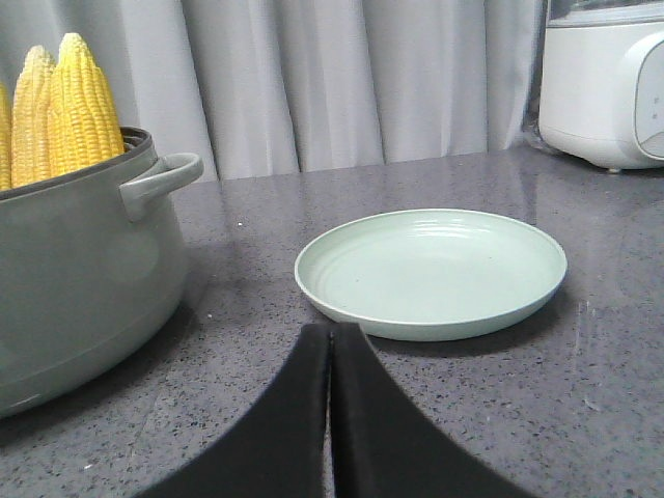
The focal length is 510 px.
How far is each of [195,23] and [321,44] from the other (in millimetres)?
176

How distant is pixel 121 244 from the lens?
1.027 feet

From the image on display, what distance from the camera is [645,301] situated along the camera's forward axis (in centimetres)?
35.6

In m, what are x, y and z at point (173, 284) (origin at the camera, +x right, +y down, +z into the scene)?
(-0.110, 0.036, 0.363)

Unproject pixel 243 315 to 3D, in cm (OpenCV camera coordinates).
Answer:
(-6.7, 6.3, 39.7)

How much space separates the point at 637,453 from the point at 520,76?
2.006 feet

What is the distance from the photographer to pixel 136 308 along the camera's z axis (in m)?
0.325

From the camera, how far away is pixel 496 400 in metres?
0.281

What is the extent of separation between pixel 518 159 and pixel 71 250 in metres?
0.607

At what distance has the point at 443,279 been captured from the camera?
40.2cm

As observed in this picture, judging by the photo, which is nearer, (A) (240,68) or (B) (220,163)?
(A) (240,68)

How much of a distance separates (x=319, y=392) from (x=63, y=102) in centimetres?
36.8

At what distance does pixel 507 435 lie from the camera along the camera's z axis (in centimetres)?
25.8

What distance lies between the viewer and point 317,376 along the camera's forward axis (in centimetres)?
9.1

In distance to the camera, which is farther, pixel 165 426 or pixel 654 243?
pixel 654 243

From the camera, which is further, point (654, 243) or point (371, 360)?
point (654, 243)

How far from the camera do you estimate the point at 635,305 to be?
1.155 ft
